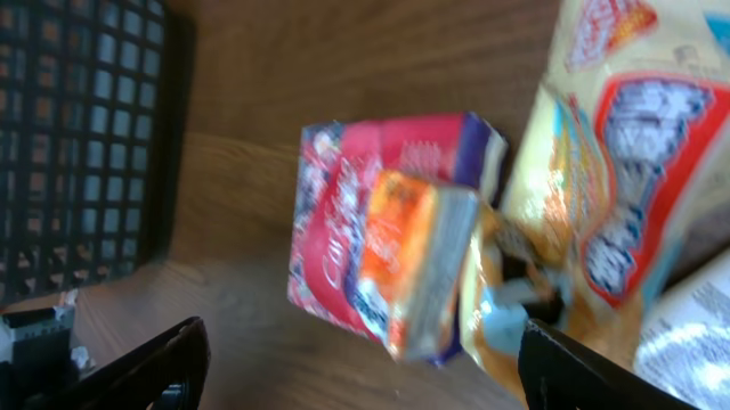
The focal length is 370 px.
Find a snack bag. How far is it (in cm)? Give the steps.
Pixel: (422, 212)
Edge pixels: (392, 355), (429, 182)
Apparent size = sqrt((429 - 392)^2 + (355 - 182)^2) = 177 px
True size ≈ 7.2 cm
Depth = focal length * true size / apparent size = 370 * 7.2 / 177 = 15.1 cm
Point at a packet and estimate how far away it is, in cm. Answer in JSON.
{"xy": [607, 198], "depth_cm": 14.6}
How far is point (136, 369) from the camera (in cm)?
6.6
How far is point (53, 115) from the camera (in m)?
0.36
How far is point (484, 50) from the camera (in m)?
0.23
